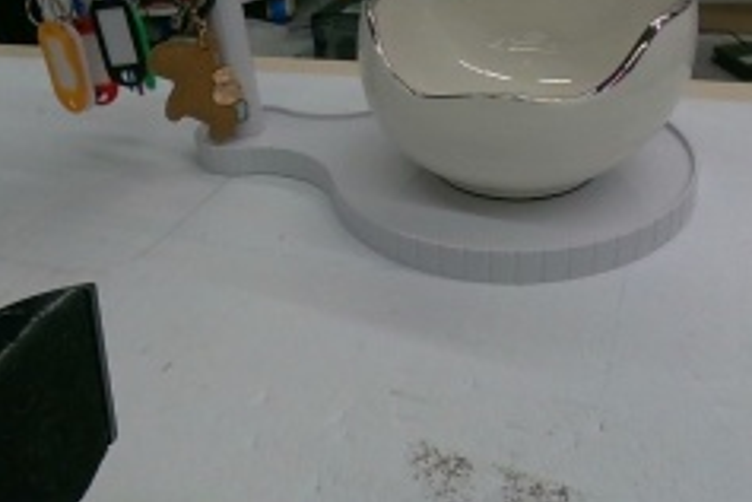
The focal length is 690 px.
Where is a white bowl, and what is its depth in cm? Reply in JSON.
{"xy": [531, 17], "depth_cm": 32.0}
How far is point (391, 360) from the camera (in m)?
0.243
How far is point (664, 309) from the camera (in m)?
0.250
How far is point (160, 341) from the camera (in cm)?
26.3
